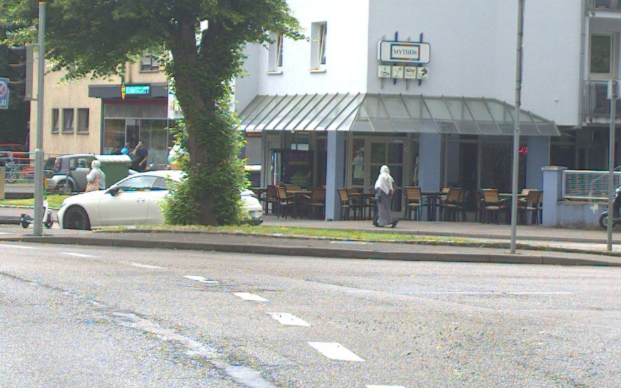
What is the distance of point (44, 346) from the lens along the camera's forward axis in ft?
52.8

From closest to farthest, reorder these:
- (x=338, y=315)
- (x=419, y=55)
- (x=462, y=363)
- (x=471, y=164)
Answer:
(x=462, y=363)
(x=338, y=315)
(x=419, y=55)
(x=471, y=164)

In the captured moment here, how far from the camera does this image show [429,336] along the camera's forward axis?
18000 millimetres

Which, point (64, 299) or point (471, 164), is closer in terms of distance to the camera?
point (64, 299)

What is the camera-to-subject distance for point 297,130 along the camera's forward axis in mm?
66754

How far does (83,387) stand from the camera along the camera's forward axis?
13.4m

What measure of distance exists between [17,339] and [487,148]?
49711mm

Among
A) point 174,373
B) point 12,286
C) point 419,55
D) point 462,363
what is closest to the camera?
point 174,373

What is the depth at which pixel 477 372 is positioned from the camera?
14990 mm

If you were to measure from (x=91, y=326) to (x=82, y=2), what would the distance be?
68.0 ft

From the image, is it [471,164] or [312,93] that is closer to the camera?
[312,93]

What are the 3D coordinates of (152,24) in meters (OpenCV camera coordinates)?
(-2.84, -3.03, 38.63)

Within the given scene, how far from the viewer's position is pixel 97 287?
2292 centimetres

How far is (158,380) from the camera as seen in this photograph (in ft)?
45.2

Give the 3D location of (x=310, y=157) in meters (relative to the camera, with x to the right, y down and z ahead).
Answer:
(0.01, -1.07, 63.17)

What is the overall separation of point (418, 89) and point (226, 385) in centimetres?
4349

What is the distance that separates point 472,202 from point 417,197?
21.4 ft

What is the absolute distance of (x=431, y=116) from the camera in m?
56.6

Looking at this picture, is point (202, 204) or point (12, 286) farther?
point (202, 204)

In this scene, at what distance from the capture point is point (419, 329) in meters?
18.6

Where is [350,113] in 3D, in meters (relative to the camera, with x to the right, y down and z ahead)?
(1.09, -2.14, 57.99)

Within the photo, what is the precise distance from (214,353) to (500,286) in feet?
33.6

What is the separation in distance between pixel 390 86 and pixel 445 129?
203 cm
